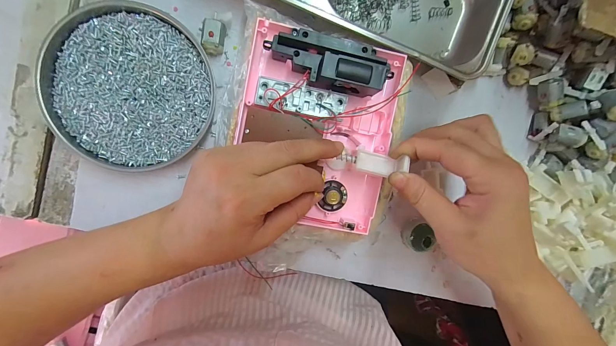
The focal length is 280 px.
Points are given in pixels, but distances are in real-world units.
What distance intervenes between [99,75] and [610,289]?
0.582m

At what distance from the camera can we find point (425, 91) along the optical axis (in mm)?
288

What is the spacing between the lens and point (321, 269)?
0.968ft

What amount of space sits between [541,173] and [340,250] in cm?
22.8

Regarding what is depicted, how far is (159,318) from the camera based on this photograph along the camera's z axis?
11.44 inches

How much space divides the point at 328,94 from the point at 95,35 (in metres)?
0.200

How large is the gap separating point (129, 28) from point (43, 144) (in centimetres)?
12.7

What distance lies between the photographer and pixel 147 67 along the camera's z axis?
24.4 cm

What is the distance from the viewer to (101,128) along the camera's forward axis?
0.237m

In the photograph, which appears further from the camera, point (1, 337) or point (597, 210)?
point (597, 210)

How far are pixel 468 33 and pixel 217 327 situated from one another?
1.272 feet

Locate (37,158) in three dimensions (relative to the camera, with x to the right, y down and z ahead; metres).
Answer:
(-0.238, -0.013, 0.244)

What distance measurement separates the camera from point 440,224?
199mm

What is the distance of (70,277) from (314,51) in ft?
0.810

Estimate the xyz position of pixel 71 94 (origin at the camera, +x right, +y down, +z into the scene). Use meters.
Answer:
(-0.198, -0.066, 0.232)

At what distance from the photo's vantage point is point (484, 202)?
185 millimetres

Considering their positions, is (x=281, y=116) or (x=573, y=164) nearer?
(x=281, y=116)

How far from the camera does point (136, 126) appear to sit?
243mm

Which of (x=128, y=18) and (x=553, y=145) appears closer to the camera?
(x=128, y=18)

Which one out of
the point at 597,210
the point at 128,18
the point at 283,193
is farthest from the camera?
the point at 597,210

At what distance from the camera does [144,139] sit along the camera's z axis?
246 millimetres

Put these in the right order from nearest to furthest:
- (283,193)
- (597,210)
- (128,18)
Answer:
(283,193) → (128,18) → (597,210)

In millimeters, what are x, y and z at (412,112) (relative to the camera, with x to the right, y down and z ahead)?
(108, -62, 286)
